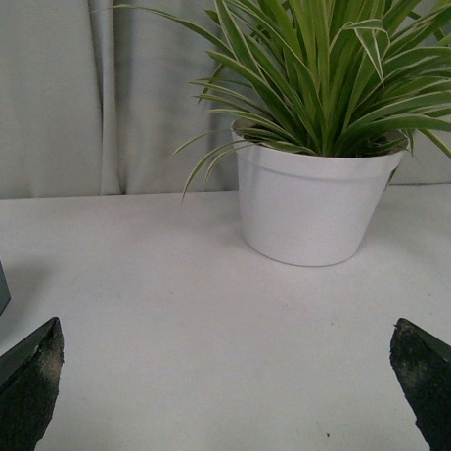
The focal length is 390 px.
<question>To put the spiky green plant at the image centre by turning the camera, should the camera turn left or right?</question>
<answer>right</answer>
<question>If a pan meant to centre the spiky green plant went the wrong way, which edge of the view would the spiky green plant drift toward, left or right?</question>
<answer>right</answer>
